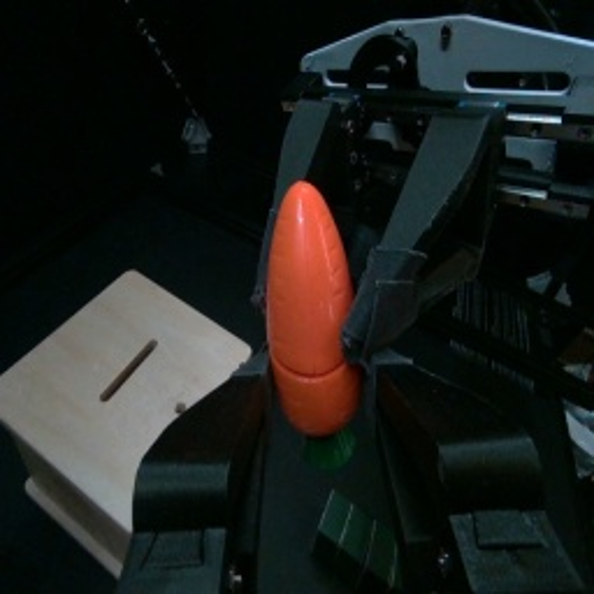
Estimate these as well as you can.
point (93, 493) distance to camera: 283 millimetres
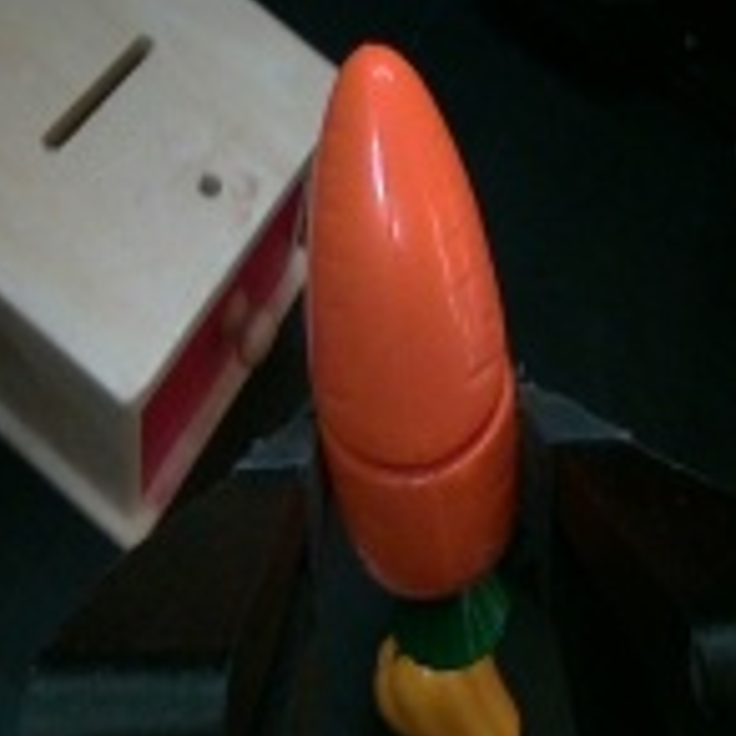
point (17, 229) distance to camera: 326 millimetres
